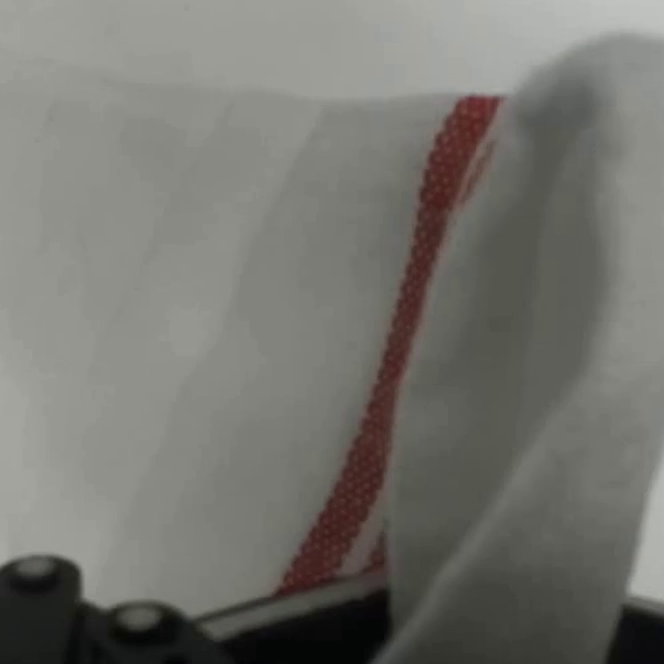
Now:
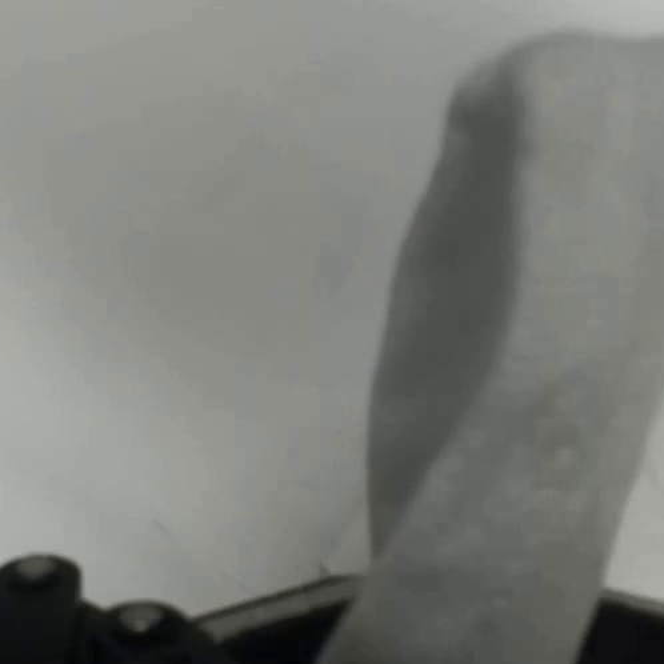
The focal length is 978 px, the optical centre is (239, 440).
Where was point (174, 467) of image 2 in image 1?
out of view
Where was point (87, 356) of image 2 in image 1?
out of view
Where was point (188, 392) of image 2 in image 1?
out of view
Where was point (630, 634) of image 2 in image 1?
on the gripper
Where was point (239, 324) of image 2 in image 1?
out of view
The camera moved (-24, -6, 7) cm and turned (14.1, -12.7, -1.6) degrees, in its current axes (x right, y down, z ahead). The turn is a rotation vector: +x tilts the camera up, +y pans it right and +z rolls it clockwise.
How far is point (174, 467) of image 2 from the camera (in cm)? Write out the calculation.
Same point in image 1: out of view, so can't triangulate
Depth ≈ 32.5 cm
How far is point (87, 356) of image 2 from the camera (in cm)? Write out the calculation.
Same point in image 1: out of view, so can't triangulate
Depth ≈ 31.8 cm
